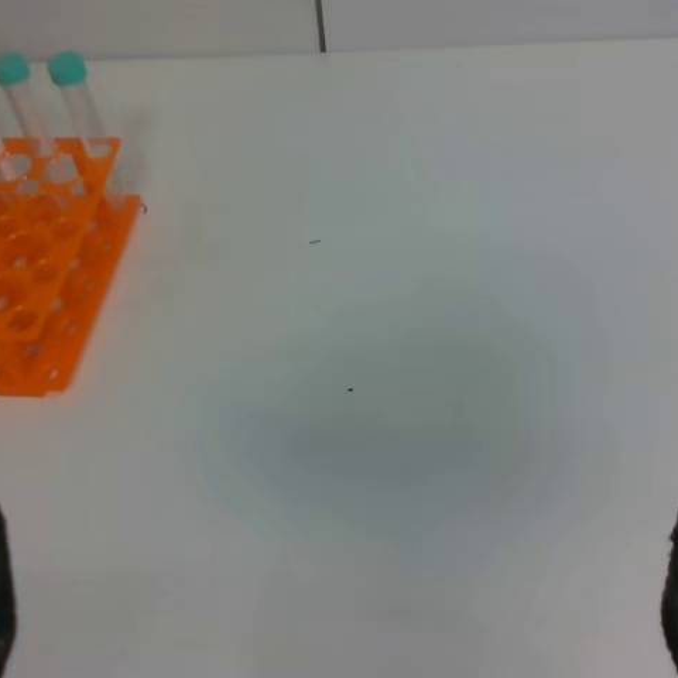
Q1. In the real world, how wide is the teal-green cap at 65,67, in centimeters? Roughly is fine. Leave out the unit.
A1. 2

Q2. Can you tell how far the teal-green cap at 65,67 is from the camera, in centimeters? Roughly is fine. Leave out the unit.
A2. 50

